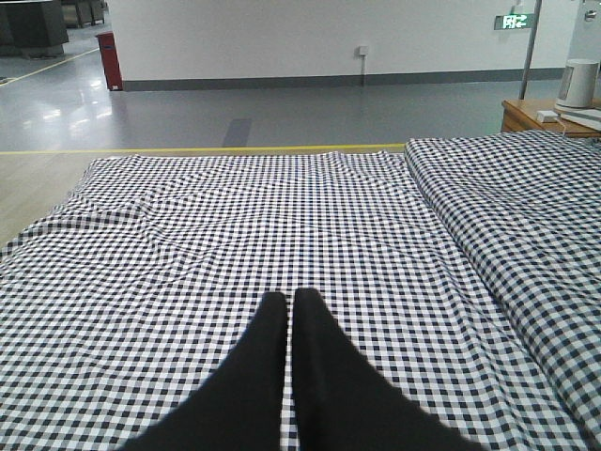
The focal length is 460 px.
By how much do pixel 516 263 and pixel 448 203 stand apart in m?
0.29

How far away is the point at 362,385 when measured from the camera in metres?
0.08

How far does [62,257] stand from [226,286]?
36.0cm

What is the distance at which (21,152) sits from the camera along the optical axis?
10.427 feet

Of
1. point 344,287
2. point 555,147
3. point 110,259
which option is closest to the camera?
point 344,287

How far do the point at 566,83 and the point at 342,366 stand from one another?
82.38 inches

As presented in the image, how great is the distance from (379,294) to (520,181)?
52.1cm

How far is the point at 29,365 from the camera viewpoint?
69.3 cm

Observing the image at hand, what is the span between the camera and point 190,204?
3.951ft

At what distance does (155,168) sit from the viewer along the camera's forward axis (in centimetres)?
144.3

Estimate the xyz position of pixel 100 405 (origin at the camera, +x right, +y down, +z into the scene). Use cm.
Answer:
(-25.6, 27.0, 63.3)

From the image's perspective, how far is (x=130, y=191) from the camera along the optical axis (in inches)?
50.80

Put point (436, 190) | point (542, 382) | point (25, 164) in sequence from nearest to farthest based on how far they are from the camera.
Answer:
point (542, 382)
point (436, 190)
point (25, 164)

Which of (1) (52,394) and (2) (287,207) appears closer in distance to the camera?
(1) (52,394)

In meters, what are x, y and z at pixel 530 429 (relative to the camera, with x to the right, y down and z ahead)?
(0.302, 0.282, 0.589)

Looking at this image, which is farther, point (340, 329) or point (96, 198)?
point (96, 198)

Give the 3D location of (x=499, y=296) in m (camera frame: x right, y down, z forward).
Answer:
(0.355, 0.154, 0.793)

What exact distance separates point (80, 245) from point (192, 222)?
24.7 centimetres

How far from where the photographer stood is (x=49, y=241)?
103.9 centimetres

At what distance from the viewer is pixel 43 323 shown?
0.78 m

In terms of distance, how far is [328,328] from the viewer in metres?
0.10

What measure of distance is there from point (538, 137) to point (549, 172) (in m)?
0.25

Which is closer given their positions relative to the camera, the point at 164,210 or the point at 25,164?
the point at 164,210
